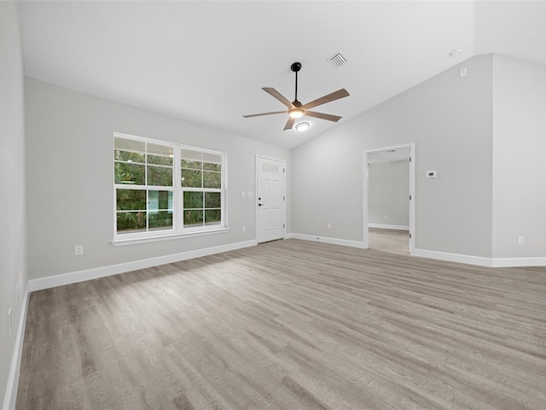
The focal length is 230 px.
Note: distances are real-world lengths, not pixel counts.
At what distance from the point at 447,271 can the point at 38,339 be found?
15.7 feet

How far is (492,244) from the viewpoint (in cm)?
356

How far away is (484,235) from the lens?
143 inches

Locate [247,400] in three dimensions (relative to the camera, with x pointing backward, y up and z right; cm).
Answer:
(-128, -109, -14)

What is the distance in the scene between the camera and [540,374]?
1369mm

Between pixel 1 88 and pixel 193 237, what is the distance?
10.8ft

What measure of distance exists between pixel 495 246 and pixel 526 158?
5.11 ft

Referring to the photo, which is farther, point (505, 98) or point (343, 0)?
point (505, 98)

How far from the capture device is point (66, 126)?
10.3 feet

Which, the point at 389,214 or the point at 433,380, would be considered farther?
the point at 389,214

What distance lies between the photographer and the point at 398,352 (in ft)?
5.29

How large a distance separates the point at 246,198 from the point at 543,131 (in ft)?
18.2

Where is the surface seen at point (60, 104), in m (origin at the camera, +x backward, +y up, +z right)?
(-3.08, 1.30, -2.74)

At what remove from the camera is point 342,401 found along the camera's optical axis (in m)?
1.24

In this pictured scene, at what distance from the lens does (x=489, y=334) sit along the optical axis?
179 centimetres

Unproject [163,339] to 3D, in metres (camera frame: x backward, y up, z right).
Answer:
(-1.88, -1.08, -0.87)

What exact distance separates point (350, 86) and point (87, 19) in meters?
3.65

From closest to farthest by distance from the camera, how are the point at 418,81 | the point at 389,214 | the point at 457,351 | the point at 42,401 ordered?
the point at 42,401 < the point at 457,351 < the point at 418,81 < the point at 389,214

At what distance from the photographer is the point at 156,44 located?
2.66 metres

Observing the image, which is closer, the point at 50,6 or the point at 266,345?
the point at 266,345

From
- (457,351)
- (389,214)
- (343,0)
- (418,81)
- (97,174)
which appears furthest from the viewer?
(389,214)

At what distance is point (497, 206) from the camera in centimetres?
358

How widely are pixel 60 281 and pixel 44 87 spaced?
2.45 metres
